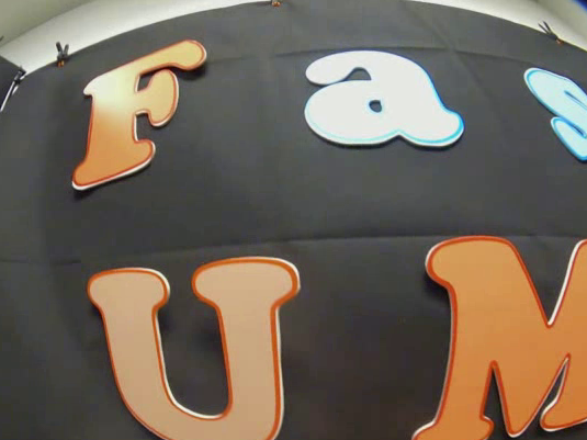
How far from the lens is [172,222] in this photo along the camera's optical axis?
53.0 cm

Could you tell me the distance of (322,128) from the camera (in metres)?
0.56

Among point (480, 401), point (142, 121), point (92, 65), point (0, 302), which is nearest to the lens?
point (480, 401)

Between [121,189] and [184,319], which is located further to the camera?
[121,189]

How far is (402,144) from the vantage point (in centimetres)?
53.2

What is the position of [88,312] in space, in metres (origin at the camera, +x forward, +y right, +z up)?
(0.489, -0.337, -0.165)

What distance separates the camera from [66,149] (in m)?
0.64

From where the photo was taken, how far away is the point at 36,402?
1.338ft

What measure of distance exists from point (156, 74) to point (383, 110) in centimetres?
47.5

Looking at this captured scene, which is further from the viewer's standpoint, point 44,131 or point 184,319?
point 44,131

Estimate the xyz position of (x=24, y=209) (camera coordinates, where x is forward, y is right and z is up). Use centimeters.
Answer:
(56.0, -52.7, 5.6)

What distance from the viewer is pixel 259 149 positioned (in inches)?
22.23

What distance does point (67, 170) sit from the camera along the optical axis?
61.3cm

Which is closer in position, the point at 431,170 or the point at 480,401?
the point at 480,401

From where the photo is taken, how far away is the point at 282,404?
1.343 feet

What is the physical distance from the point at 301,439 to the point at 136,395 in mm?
266

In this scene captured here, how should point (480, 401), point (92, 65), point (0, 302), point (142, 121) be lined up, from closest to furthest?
point (480, 401), point (0, 302), point (142, 121), point (92, 65)

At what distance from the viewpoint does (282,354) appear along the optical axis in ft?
1.41

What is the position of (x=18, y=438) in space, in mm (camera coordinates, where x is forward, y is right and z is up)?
(369, -488, -436)

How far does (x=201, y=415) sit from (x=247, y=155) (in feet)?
1.52

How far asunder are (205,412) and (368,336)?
263 millimetres

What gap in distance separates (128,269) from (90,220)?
0.15 m

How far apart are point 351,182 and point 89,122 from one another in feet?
1.87
